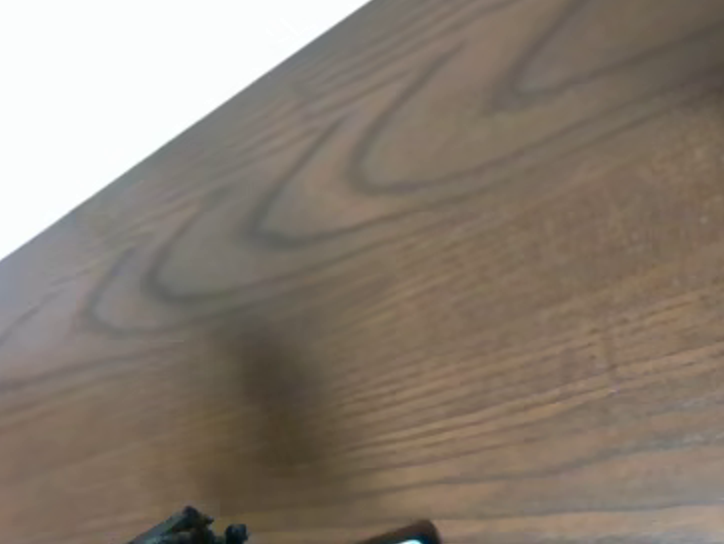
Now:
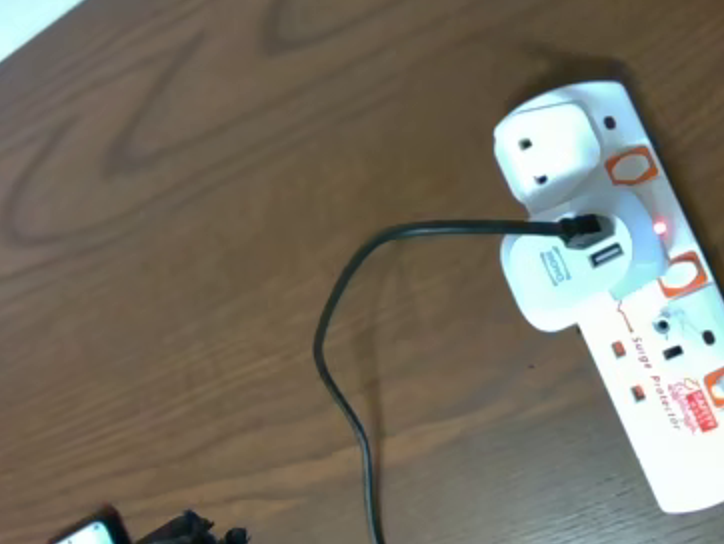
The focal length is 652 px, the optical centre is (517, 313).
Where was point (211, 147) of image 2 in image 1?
[640, 72]
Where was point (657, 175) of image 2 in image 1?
out of view
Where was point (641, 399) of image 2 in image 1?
out of view
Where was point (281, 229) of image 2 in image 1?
out of view
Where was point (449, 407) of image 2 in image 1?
out of view
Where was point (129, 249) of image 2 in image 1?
[505, 199]
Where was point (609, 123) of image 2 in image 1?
out of view
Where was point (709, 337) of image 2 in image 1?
out of view
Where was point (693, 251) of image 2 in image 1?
out of view
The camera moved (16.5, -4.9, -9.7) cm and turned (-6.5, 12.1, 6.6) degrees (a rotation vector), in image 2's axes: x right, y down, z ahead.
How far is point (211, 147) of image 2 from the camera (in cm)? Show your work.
Same point in image 1: (640, 72)
Lens distortion: small
Without the rotation = (640, 72) rotated by (6.5, -12.1, -6.6) degrees = (470, -18)
Shift in x = 470 − 211 = 259 px
Pixels from centre = 470 − 517 = -47 px
Depth = (focal length × move right − pixels from centre × move ahead) ÷ shift = (652 × 16.5 − (-47) × (-9.7)) ÷ 259 = (10758 − 455.9) ÷ 259 = 10302.1 ÷ 259 = 39.8 cm
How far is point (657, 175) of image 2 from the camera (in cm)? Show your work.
Same point in image 1: out of view, so can't triangulate
Depth by eye ≈ 29.9 cm
